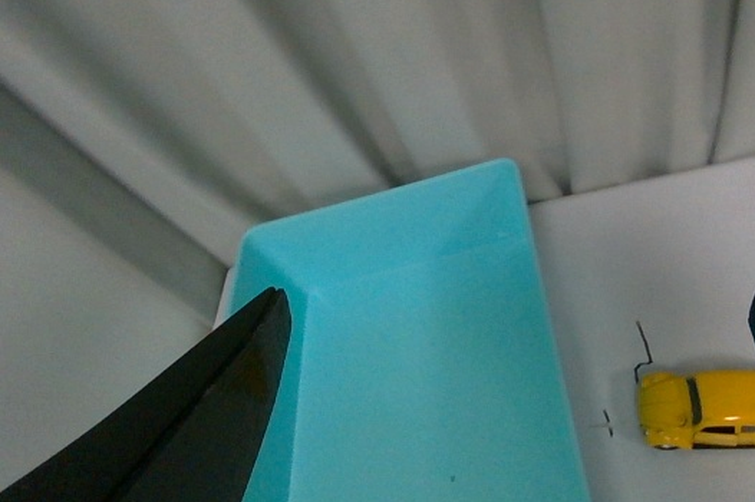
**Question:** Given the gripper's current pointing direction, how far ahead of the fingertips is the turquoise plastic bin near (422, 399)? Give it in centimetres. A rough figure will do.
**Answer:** 22

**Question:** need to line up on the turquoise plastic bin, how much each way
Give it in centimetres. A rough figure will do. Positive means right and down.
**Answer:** -4, 31

